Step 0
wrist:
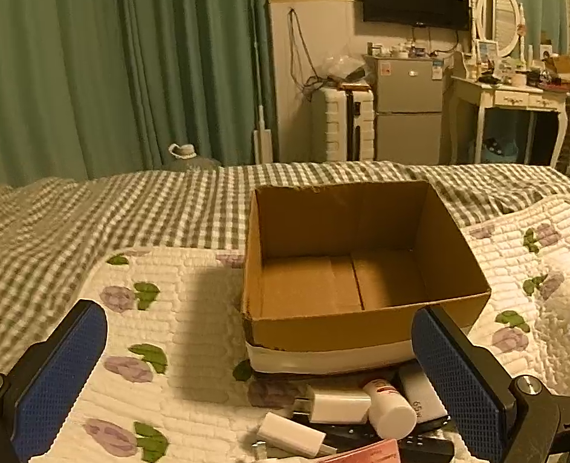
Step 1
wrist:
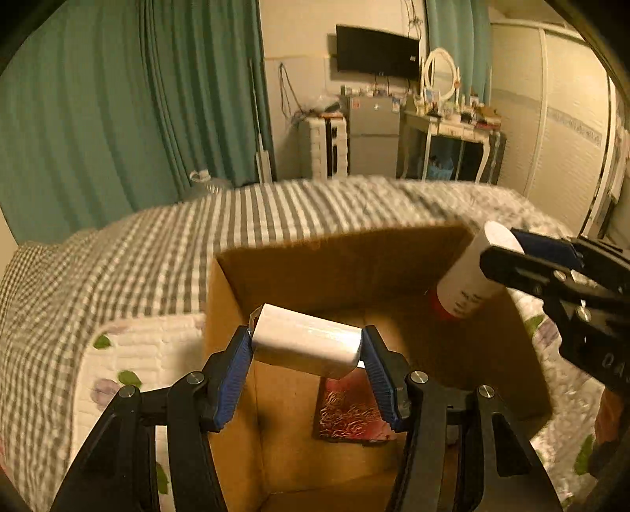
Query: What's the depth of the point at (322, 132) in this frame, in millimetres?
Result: 1397
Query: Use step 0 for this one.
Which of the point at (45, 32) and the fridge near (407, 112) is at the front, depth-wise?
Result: point at (45, 32)
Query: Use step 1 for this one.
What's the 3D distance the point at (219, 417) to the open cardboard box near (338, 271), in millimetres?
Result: 154
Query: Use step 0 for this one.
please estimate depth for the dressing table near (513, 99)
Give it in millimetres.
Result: 1743
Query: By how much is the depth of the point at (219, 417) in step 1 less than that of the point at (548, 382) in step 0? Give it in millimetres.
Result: 231
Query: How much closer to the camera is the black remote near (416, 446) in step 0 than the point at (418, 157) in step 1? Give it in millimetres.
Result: 1442
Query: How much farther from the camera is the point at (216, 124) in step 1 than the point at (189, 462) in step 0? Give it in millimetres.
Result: 1379
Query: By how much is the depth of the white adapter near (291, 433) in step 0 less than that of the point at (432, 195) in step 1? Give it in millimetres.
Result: 132
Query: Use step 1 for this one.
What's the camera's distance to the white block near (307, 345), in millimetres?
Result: 102
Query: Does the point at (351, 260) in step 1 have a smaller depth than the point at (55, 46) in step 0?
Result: Yes.
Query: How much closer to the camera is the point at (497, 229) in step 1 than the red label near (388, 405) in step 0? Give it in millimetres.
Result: 129
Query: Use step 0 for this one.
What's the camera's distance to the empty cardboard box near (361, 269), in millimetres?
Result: 462
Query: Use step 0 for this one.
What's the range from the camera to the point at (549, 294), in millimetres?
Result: 383
